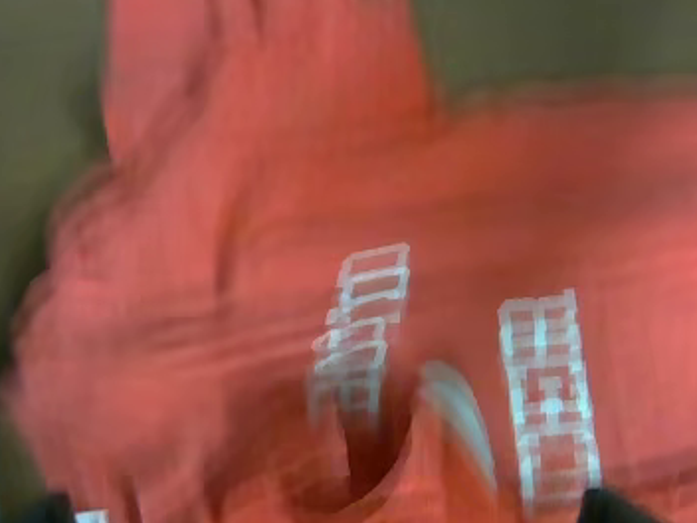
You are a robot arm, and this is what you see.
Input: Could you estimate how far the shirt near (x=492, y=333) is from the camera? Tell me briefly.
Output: Looking through the camera, the shirt near (x=492, y=333) is about 38.1 centimeters away.
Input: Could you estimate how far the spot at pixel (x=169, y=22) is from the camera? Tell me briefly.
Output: Looking through the camera, the spot at pixel (x=169, y=22) is about 38.3 centimeters away.
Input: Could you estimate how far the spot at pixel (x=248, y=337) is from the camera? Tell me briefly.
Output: Looking through the camera, the spot at pixel (x=248, y=337) is about 35.6 centimeters away.
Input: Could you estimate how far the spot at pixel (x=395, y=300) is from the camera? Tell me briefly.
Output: Looking through the camera, the spot at pixel (x=395, y=300) is about 37.4 centimeters away.
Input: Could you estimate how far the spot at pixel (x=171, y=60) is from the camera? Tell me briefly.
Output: Looking through the camera, the spot at pixel (x=171, y=60) is about 37.9 centimeters away.
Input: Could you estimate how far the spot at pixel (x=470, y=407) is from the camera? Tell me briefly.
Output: Looking through the camera, the spot at pixel (x=470, y=407) is about 36.9 centimeters away.
